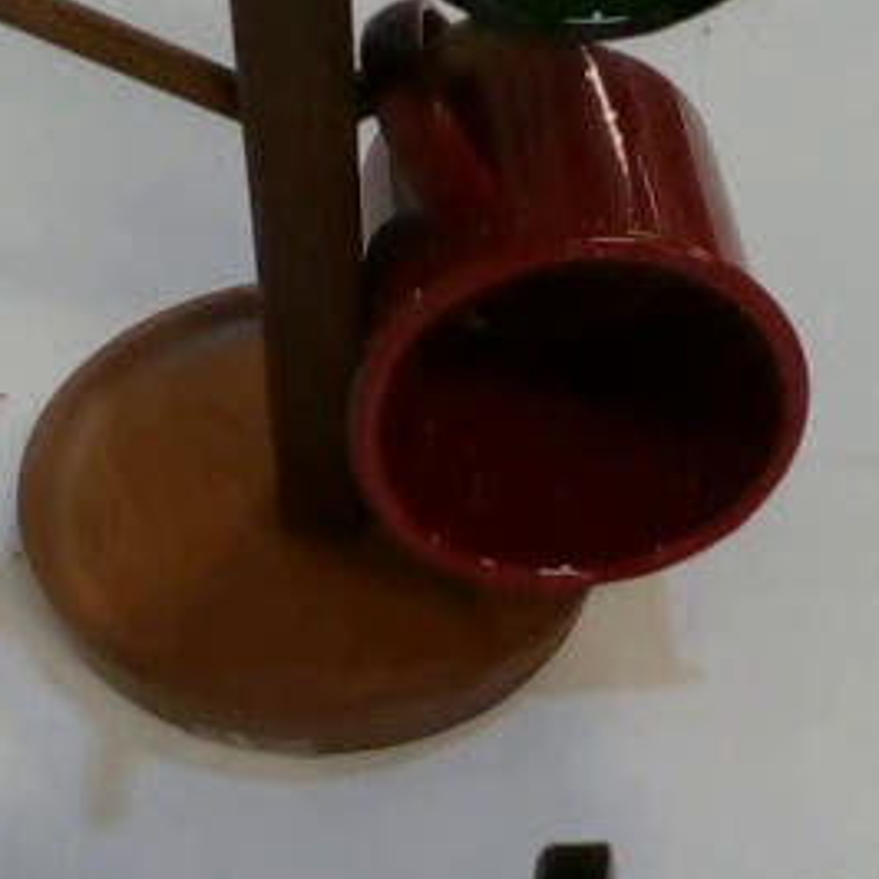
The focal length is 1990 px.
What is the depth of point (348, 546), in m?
0.50
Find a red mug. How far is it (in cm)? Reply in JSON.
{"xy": [579, 378], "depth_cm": 51.3}
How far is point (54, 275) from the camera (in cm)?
57.2
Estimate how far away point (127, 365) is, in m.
0.52
